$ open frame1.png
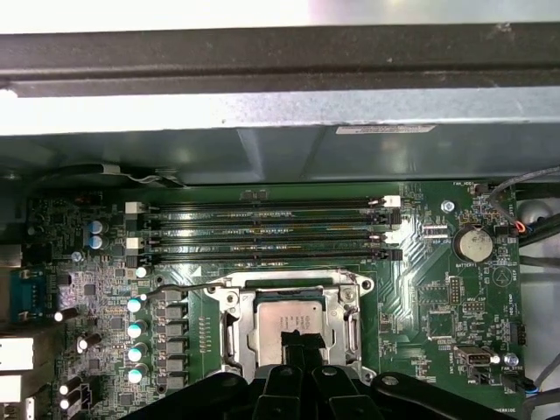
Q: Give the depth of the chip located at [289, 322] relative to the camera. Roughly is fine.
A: Looks like 8 inches.
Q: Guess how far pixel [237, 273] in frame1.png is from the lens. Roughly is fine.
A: 8 inches, roughly.
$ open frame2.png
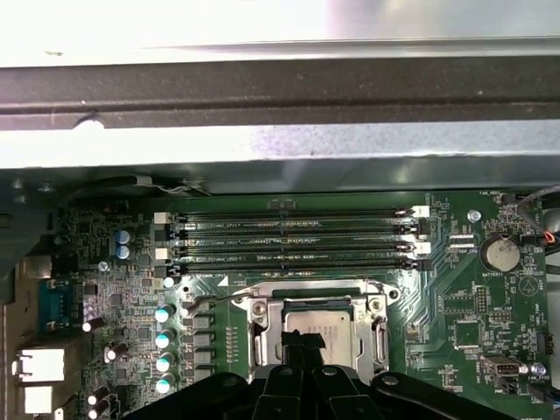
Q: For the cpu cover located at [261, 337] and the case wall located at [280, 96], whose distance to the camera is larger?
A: It's the cpu cover.
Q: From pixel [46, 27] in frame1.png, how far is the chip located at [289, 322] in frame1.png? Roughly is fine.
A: Close to 7 inches.
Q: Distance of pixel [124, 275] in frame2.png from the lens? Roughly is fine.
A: Close to 8 inches.
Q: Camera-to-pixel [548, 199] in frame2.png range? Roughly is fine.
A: I'd say 9 inches.
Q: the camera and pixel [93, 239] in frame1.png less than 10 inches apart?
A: Yes.
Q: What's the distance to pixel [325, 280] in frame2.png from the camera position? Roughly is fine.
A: I'd estimate 8 inches.
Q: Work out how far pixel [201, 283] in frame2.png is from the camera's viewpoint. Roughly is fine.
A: 8 inches.
